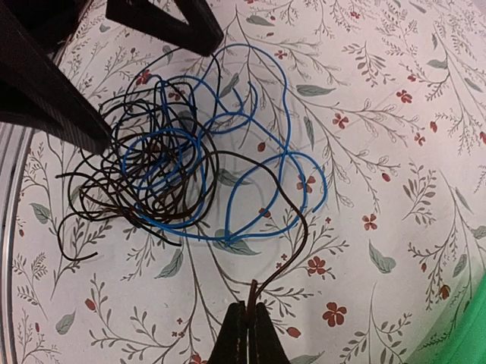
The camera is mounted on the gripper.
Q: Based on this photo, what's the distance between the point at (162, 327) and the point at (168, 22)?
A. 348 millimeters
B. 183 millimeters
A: B. 183 millimeters
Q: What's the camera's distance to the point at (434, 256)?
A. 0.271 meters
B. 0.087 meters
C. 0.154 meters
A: C. 0.154 meters
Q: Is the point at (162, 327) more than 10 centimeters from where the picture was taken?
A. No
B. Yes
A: B. Yes
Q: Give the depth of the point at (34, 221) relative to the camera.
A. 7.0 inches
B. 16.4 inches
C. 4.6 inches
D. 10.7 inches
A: A. 7.0 inches
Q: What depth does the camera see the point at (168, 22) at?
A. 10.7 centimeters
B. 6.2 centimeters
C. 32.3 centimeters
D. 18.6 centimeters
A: A. 10.7 centimeters
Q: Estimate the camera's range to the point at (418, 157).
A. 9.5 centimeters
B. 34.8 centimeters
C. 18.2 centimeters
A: C. 18.2 centimeters
